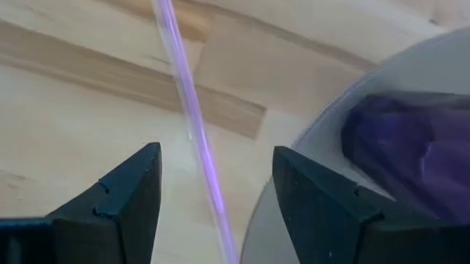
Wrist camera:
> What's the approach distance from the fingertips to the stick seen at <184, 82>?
Close to 0.083 meters.
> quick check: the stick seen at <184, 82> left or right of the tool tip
Should be left.
